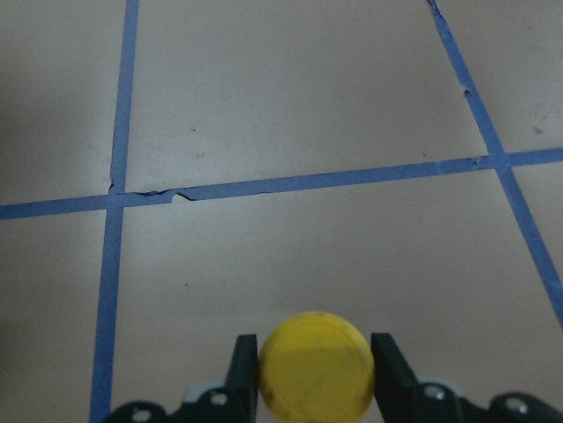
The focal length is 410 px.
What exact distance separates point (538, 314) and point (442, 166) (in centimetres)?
9.9

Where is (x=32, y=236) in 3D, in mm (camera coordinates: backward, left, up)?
(-243, 152, -17)

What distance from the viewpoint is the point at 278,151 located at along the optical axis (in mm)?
266

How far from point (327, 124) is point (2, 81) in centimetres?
24.6

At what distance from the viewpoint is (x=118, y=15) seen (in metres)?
0.334

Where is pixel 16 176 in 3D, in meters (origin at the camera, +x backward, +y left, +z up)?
(-0.264, 0.176, 0.021)

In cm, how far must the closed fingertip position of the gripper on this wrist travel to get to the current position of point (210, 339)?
7.4

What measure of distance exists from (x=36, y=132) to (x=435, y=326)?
284mm

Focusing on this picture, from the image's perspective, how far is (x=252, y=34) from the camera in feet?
1.042

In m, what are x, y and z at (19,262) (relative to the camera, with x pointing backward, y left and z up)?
(-0.236, 0.156, -0.031)

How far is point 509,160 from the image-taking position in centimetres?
25.7

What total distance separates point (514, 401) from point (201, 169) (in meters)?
0.208

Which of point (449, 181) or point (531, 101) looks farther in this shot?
point (531, 101)

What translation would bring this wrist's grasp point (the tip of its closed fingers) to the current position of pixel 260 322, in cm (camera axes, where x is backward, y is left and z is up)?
(-5.7, 2.5, 0.0)

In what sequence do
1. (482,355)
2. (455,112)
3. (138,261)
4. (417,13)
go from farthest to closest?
(417,13), (455,112), (138,261), (482,355)

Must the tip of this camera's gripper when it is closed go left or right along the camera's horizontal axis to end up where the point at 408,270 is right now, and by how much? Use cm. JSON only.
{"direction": "right", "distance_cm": 5.7}

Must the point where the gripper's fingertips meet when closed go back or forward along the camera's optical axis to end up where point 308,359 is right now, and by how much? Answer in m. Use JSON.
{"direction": "back", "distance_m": 0.024}

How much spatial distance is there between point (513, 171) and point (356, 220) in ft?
0.345

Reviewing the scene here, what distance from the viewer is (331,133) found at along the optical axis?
27.2cm

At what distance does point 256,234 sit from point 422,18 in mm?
223

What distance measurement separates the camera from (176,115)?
0.283m

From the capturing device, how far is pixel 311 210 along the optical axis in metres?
0.246

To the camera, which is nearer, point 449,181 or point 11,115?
point 449,181

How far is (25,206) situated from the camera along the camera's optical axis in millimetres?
253

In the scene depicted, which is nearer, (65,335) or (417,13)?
(65,335)

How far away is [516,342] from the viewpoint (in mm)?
207

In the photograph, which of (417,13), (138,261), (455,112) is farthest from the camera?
(417,13)
